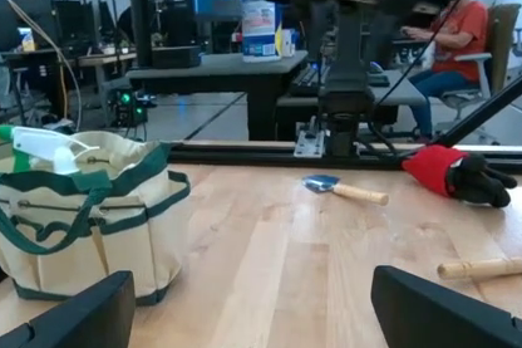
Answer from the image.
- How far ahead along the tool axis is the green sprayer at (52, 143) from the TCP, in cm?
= 25.5
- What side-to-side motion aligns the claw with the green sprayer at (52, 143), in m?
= 0.151 to the left
